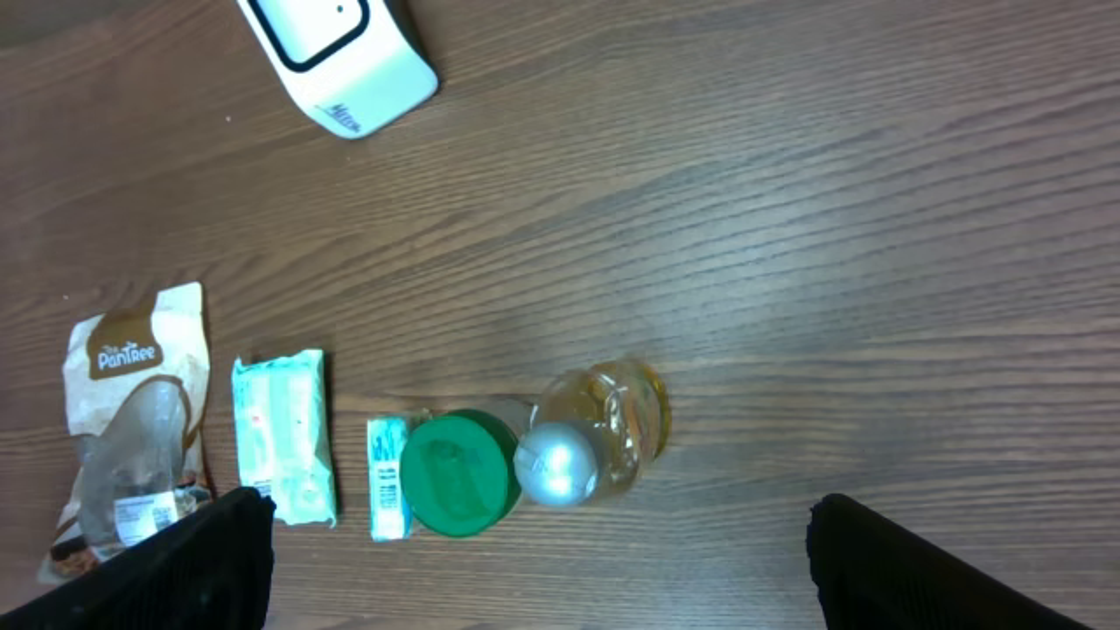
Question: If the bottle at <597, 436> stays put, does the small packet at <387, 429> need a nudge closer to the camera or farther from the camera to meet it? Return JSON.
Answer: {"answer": "closer"}

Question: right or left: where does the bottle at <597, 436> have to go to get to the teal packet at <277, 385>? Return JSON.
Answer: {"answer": "left"}

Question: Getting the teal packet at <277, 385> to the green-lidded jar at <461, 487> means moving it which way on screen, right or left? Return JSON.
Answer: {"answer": "right"}

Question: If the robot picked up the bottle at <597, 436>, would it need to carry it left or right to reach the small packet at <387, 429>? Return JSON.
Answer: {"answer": "left"}

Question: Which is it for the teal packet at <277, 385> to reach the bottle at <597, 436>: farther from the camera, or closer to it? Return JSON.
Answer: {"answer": "closer"}

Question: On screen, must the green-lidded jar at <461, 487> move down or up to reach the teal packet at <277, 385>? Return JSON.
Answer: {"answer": "up"}

